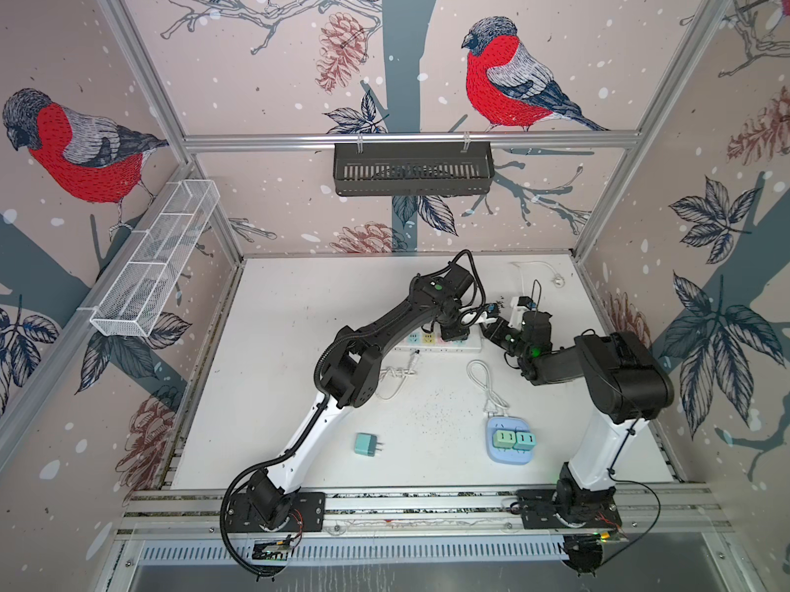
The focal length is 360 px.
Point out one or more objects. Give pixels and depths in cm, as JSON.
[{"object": "white wire mesh basket", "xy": [132, 309], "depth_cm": 70.9}, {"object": "aluminium base rail", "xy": [490, 512], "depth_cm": 75.8}, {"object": "teal charger", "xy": [365, 444], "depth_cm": 81.8}]
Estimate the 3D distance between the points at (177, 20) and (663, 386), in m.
1.136
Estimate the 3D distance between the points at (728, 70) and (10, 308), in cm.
132.6
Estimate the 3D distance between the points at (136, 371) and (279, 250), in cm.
58.0
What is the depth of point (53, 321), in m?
0.613
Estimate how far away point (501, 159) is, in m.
1.019
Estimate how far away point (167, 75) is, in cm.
83.1
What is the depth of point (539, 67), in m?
0.842
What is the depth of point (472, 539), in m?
0.724
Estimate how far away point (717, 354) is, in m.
0.726
